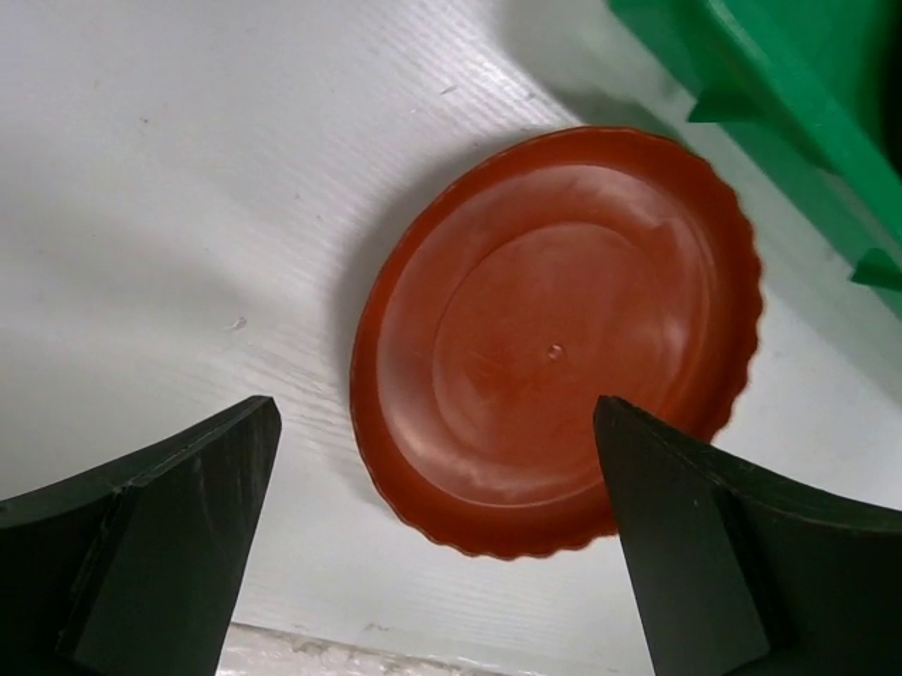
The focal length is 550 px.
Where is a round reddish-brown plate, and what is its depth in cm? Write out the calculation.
Pixel: (584, 268)
Endpoints: (388, 500), (716, 177)
Apparent size = sqrt((716 - 388)^2 + (500 - 177)^2) = 460 px
Physical size: about 17.0 cm
Depth = focal length * physical size / apparent size = 550 * 17.0 / 460 = 20.3 cm
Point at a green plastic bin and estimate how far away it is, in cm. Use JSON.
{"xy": [787, 73], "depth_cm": 14.2}
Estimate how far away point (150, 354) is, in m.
0.17
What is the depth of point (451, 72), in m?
0.17
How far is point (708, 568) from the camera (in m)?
0.08
